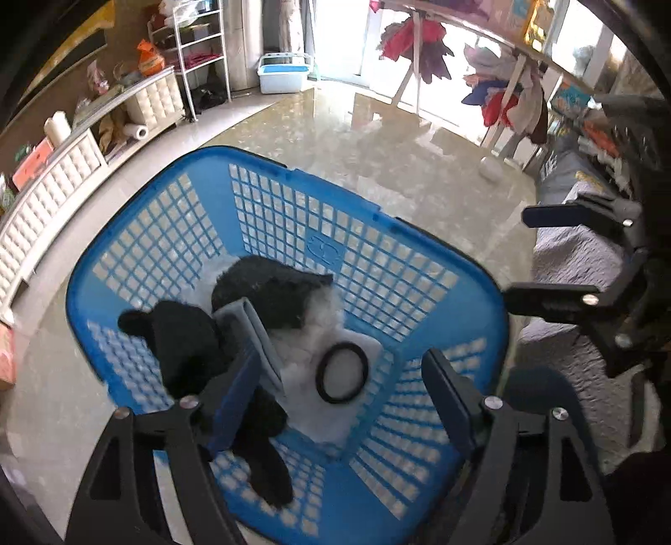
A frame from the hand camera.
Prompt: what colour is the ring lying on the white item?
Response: black

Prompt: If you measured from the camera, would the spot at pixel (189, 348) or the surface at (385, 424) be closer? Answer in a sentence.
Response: In the comparison between the spot at pixel (189, 348) and the surface at (385, 424), the closer to the camera is the spot at pixel (189, 348).

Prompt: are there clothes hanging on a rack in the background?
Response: yes, there are

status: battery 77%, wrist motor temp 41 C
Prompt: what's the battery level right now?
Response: The battery is at 77%.

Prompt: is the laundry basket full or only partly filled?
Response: It's only partly filled, with a few items at the bottom.

